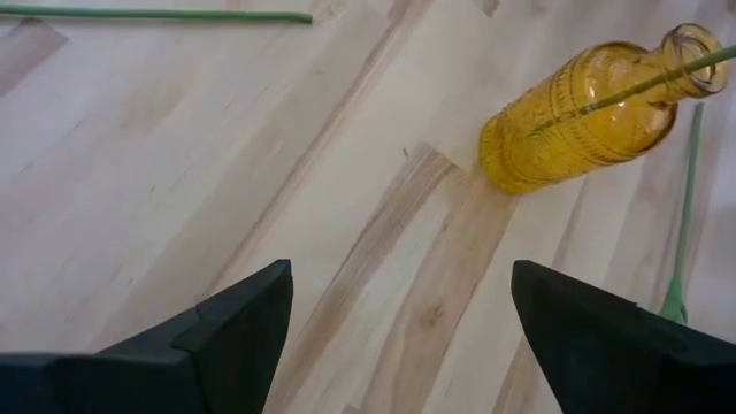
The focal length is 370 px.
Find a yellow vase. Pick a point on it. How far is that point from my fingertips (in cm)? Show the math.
Where the fingertips would meet: at (405, 275), depth ≈ 11.0 cm
Yellow vase: at (545, 145), depth ≈ 20.9 cm
Forward = object depth − fingertip depth = 20.9 − 11.0 = 9.9 cm
Right of the fingertips ≈ 8.8 cm
Down from the fingertips ≈ -5.6 cm
Total distance = √(forward² + right² + down²) = √(9.9² + 8.8² + (-5.6)²) = 14.4 cm
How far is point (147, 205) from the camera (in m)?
0.20
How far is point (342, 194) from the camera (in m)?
0.23
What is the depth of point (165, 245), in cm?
20.0
